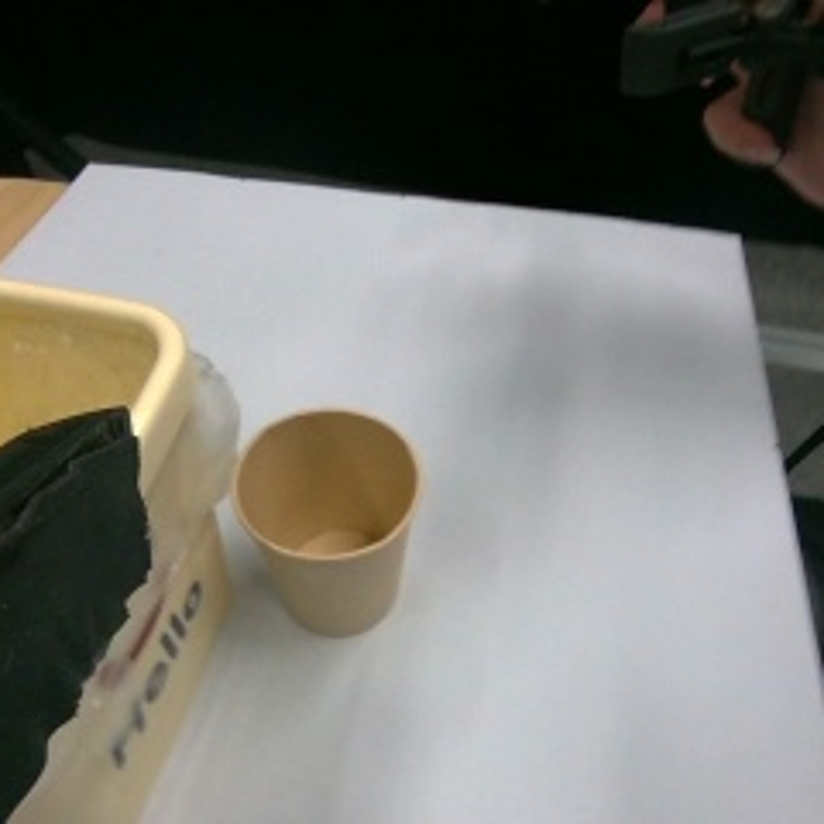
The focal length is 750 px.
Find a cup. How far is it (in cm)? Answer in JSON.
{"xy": [327, 516], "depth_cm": 35.8}
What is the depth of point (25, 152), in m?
1.524
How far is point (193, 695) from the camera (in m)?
0.313
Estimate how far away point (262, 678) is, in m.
0.319
